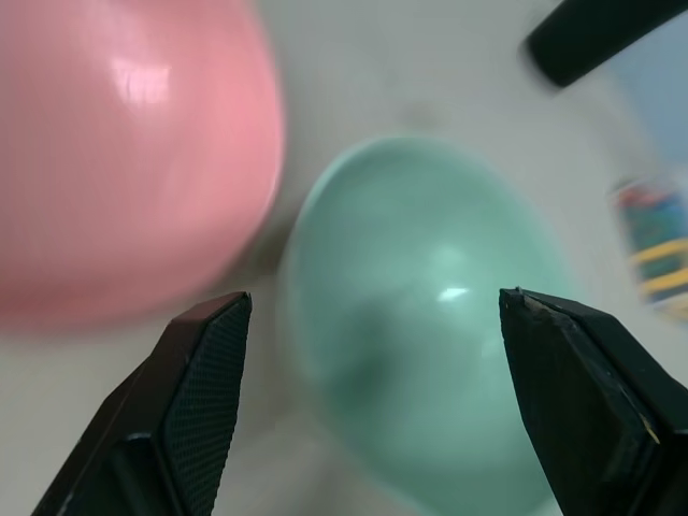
Of point (188, 441) and point (560, 85), the one in front from the camera's view is point (188, 441).
In camera coordinates, point (158, 175) has a depth of 16.3 cm.
The distance from the camera to point (463, 277) comes out to 21.3 cm.
From point (84, 22) to point (184, 185) it is 7.9 cm.
The depth of point (184, 185) is 16.6 cm.
From the lens, point (84, 22) is about 16.9 cm away.
